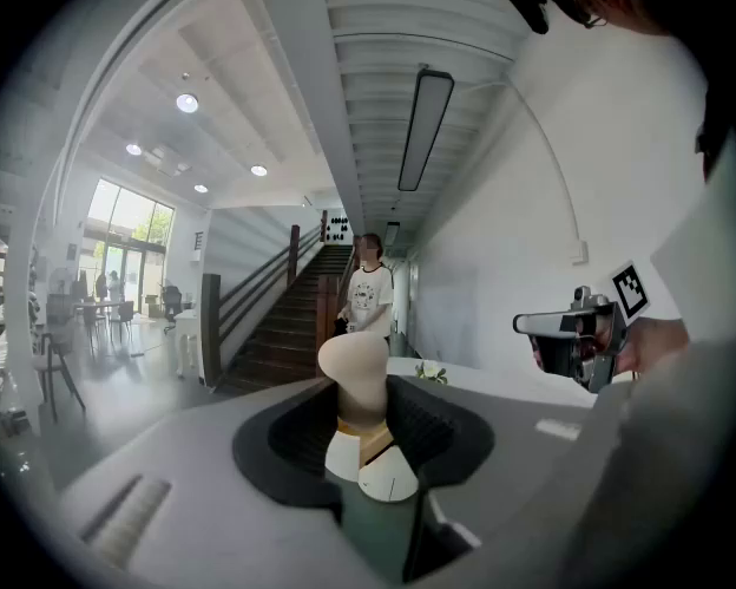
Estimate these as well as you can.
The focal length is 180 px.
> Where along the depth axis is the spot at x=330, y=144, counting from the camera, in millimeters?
1212 mm.
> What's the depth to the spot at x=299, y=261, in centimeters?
Maybe 406.7 cm.
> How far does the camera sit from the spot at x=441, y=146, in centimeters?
I'd say 136.9 cm.
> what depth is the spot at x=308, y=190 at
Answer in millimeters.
Maybe 5974 mm.
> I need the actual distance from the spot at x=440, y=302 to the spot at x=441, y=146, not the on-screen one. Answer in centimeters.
It's about 182.5 cm.
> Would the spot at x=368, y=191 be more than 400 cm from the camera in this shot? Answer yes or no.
No
